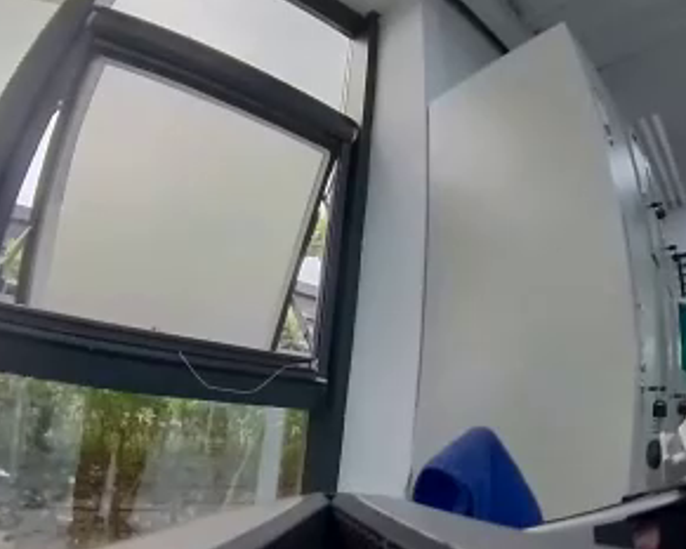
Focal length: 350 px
- Does the blue cloth seen at column 472, row 479 or the spot at column 307, row 307 sit farther from the camera? Tell me briefly.
- My answer is the spot at column 307, row 307.
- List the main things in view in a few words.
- Window, hanging cord, plants outside, pale tall panel, blue object
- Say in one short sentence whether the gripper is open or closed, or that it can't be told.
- It can't be told from this photo, as no gripper fingers are clearly visible.
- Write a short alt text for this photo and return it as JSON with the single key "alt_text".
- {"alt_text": "A tilted view of a dark-framed window with an open pane, beside a tall pale panel with a blue object at its base."}
